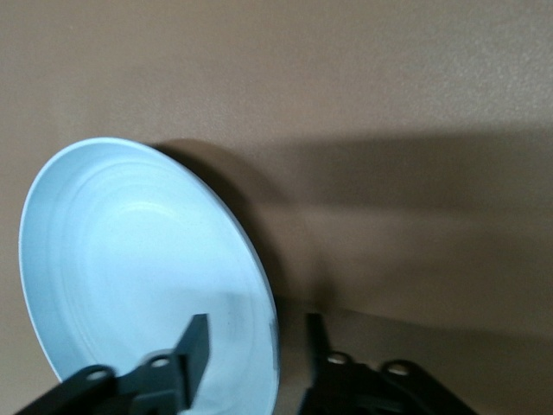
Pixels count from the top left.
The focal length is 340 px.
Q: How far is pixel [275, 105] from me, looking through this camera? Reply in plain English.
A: I'd estimate 14.9 centimetres.
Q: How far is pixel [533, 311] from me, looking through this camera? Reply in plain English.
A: I'd estimate 12.0 centimetres.
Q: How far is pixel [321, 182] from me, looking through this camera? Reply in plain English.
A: I'd estimate 14.7 centimetres.
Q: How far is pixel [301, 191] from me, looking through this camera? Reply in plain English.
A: I'd estimate 15.2 centimetres.
